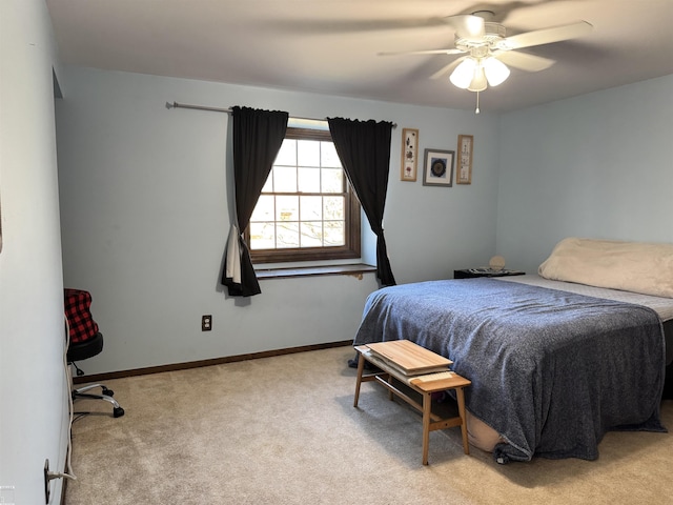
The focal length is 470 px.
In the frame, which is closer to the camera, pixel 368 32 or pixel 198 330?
pixel 368 32

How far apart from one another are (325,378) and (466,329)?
130 centimetres

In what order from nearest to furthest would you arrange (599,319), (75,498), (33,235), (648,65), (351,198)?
(33,235) < (75,498) < (599,319) < (648,65) < (351,198)

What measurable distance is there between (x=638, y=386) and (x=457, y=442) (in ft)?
3.52

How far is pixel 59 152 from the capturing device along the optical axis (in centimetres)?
325

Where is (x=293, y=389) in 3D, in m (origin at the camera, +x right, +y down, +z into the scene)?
(-0.30, 0.96, 3.28)

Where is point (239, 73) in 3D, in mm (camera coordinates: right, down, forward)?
(-705, -1299, 3393)

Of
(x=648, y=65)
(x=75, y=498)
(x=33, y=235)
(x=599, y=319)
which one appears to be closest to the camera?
(x=33, y=235)

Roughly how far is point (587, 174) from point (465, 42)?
7.61ft

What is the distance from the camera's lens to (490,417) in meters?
2.35

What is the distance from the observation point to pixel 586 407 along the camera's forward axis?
2.35 metres

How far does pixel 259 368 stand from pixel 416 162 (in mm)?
2400

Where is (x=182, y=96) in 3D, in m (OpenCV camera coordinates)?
(-1.17, -1.19, 3.56)

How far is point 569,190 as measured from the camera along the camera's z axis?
4281mm

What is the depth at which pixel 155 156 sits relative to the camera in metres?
3.52

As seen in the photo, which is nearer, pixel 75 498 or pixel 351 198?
pixel 75 498

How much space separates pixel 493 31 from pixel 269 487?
2471mm

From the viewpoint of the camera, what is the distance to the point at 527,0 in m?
2.19

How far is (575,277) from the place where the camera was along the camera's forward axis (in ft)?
12.2

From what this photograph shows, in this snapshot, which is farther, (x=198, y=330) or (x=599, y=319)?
(x=198, y=330)

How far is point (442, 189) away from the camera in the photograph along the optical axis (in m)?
4.71

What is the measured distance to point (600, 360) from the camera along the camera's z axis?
246 centimetres

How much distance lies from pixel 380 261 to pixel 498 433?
219 centimetres
